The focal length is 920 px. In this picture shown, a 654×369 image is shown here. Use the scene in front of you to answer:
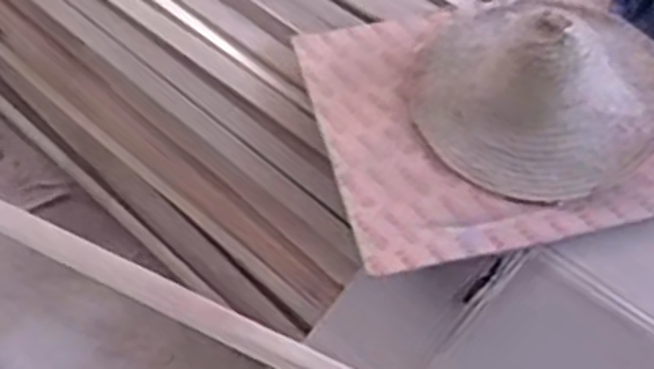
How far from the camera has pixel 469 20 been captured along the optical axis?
5.424 ft

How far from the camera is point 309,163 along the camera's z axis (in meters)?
1.536

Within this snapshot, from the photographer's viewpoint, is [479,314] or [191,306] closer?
[191,306]

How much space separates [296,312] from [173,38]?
542 millimetres

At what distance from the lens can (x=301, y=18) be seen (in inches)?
66.14

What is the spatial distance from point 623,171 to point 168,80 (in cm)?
76.9

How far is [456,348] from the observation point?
140.0cm

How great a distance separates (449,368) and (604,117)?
462 mm

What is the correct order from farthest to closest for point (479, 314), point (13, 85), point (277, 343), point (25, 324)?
point (13, 85) → point (25, 324) → point (479, 314) → point (277, 343)

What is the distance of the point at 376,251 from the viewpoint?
4.505 feet

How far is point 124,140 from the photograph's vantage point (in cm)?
167.2

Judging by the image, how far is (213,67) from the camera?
162.0 cm

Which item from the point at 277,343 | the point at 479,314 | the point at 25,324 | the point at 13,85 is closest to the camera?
the point at 277,343

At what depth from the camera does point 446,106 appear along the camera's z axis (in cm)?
153.2

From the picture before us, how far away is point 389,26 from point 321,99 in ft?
0.683

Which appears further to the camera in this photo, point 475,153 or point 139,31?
point 139,31

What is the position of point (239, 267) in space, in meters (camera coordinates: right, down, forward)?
(-0.152, 0.145, 1.597)

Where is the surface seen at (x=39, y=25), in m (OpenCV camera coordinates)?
(-0.563, -0.314, 1.759)

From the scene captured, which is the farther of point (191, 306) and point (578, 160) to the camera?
point (578, 160)

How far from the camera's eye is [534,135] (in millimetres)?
1493

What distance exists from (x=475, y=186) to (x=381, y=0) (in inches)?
17.59

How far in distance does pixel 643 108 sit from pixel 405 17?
1.398 feet

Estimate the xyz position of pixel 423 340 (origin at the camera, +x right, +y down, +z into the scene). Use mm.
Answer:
(143, 234, 1397)
